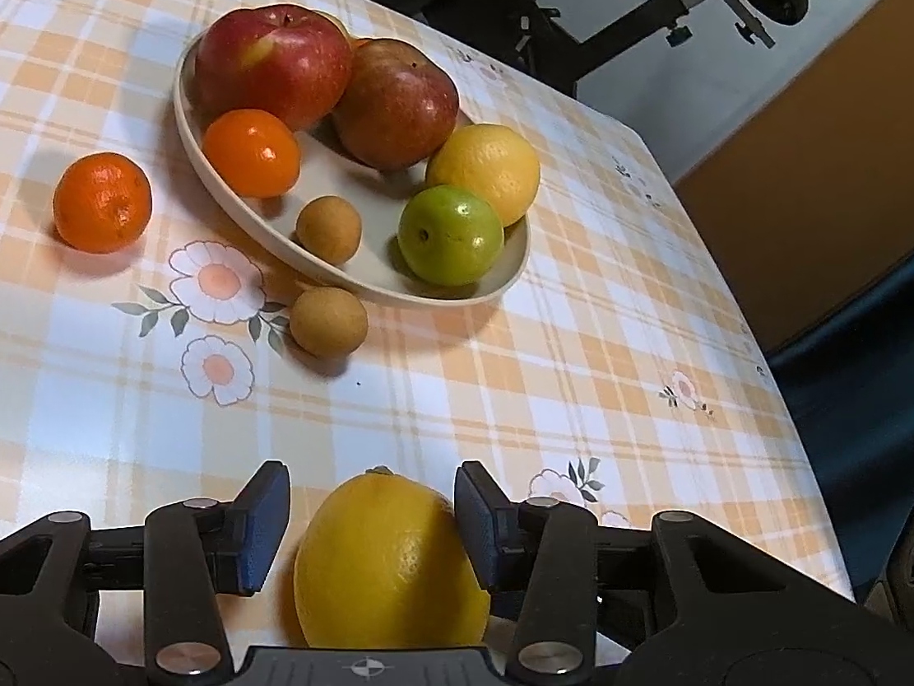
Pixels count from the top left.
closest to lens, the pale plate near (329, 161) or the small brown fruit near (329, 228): the small brown fruit
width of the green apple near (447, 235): 0.045 metres
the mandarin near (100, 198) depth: 0.188 metres
